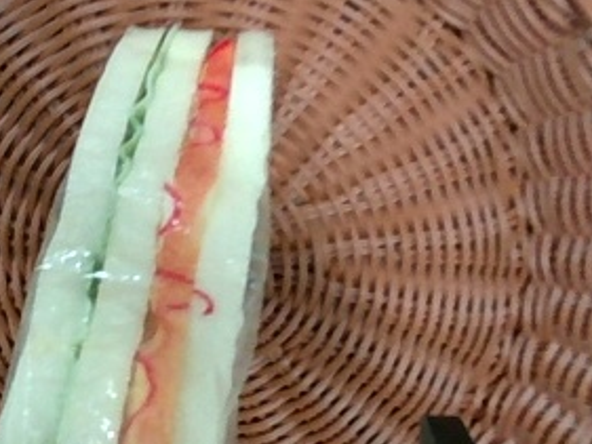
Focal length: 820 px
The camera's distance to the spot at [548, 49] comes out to 238 mm.
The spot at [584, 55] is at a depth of 228 mm.
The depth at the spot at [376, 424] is 286 mm.
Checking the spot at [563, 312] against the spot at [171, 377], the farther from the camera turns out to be the spot at [563, 312].
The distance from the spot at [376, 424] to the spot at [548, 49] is 136 mm.
